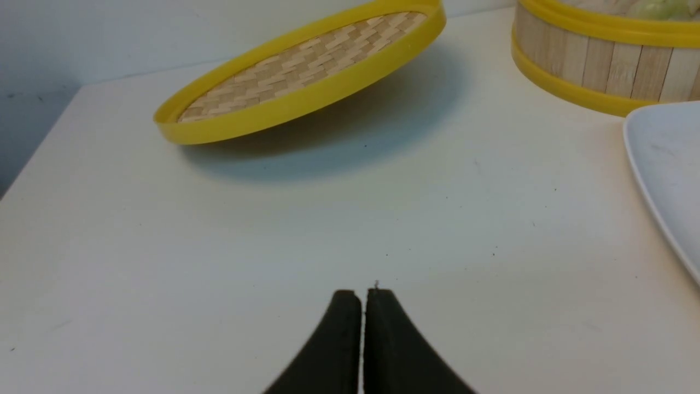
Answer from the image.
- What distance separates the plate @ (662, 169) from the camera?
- The plate @ (662, 169) appears at a camera distance of 12.8 inches.
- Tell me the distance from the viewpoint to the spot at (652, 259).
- From the lens, the spot at (652, 259) is about 11.0 inches away.
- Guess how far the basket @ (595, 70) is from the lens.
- The depth at the basket @ (595, 70) is 14.4 inches.
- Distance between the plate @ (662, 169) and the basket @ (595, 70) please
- The real-world distance between the plate @ (662, 169) and the basket @ (595, 70) is approximately 3.5 inches.
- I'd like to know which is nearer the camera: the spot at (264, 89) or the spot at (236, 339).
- From the camera's viewpoint, the closer of the spot at (264, 89) and the spot at (236, 339) is the spot at (236, 339).
